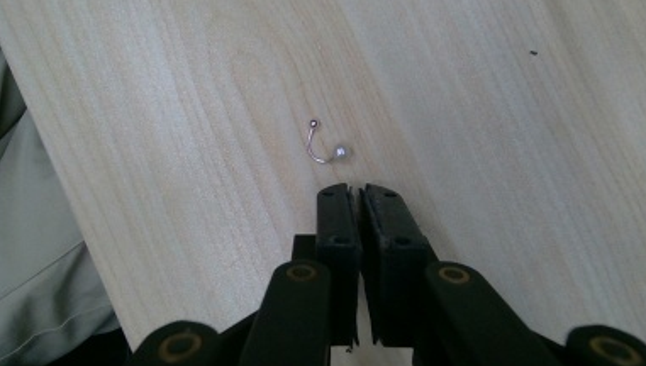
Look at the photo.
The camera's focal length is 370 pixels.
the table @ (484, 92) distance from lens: 0.110 m
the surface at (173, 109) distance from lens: 0.116 m
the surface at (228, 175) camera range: 0.115 m
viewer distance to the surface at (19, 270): 0.189 m
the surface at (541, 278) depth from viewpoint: 0.109 m
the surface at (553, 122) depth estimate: 0.109 m
